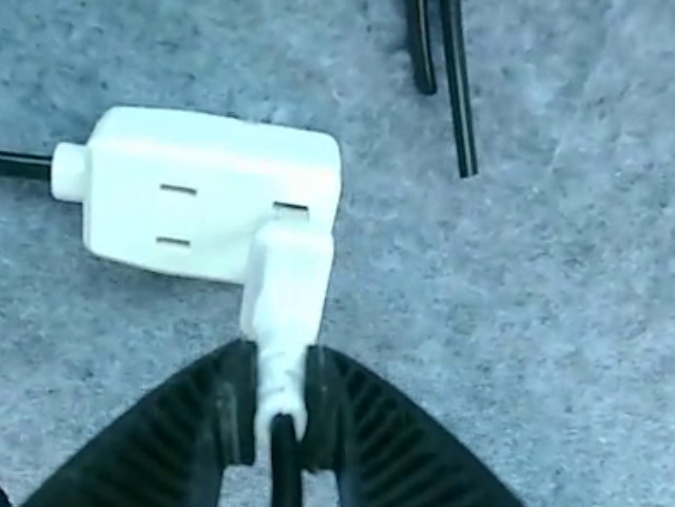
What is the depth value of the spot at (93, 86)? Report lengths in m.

~0.158 m

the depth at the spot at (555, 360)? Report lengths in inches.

~7.8 in

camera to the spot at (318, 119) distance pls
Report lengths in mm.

~163 mm

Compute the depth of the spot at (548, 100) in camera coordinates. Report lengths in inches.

~6.4 in

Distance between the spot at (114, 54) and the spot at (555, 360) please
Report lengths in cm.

~12.7 cm

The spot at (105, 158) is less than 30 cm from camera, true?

Yes

